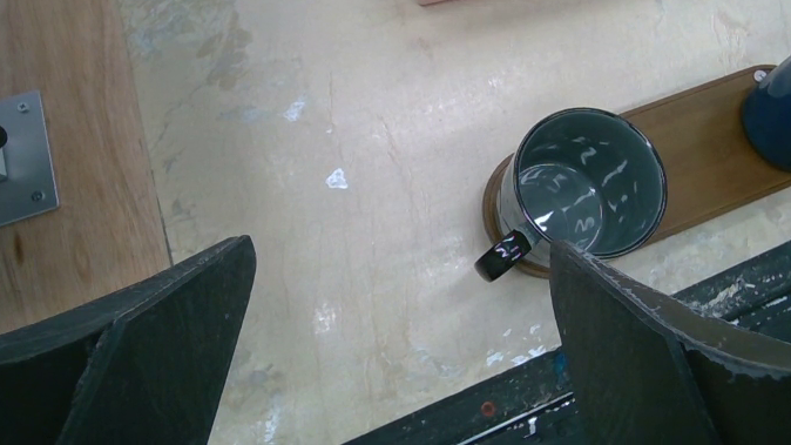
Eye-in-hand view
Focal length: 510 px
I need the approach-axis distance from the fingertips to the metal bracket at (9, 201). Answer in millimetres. ~144 millimetres.
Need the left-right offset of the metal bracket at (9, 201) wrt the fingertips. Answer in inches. Left by 11.7 inches.
